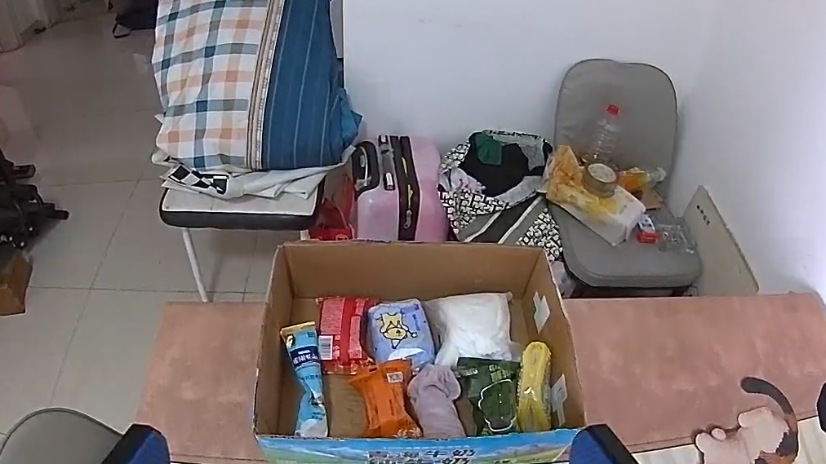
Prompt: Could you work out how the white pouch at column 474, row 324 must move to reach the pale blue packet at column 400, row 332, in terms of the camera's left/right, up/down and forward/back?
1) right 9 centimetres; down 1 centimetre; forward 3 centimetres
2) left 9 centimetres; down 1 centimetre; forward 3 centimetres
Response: 2

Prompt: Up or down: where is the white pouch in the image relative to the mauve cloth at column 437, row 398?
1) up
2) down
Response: 1

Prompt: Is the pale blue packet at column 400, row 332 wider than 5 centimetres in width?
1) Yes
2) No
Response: 1

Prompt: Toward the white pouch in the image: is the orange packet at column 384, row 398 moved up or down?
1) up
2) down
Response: 1

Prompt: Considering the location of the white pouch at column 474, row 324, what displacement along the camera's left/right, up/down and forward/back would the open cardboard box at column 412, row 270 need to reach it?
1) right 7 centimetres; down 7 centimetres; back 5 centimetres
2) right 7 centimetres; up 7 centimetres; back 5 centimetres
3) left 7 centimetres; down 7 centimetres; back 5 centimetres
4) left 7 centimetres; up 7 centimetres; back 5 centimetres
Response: 1

